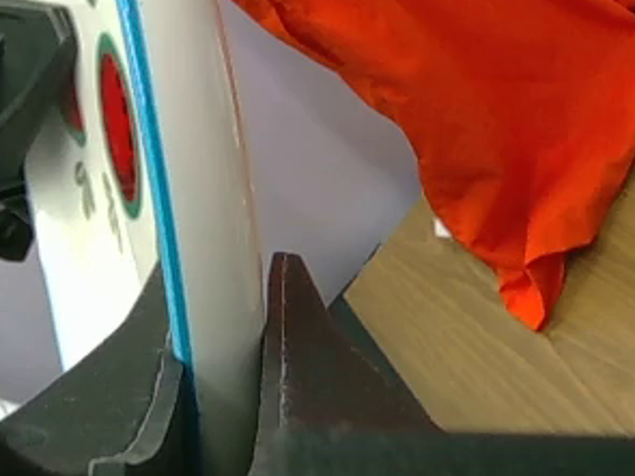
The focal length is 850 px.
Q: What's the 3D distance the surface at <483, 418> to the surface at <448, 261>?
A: 15.7 centimetres.
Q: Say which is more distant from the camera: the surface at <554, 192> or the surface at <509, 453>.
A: The surface at <554, 192>.
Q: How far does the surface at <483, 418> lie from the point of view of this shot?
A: 60.7 centimetres.
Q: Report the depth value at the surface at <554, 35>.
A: 62.0 centimetres.
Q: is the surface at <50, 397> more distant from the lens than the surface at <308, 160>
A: No.
